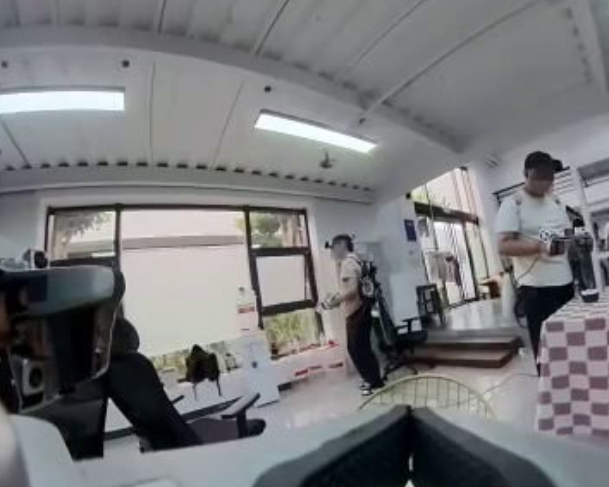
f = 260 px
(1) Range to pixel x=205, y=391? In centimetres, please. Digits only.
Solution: 308
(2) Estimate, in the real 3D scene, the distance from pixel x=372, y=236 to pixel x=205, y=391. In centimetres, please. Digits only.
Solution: 364
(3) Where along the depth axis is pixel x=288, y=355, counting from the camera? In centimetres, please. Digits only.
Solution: 402
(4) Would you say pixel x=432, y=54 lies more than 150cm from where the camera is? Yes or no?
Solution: yes
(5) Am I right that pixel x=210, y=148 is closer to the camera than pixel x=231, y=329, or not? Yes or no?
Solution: yes
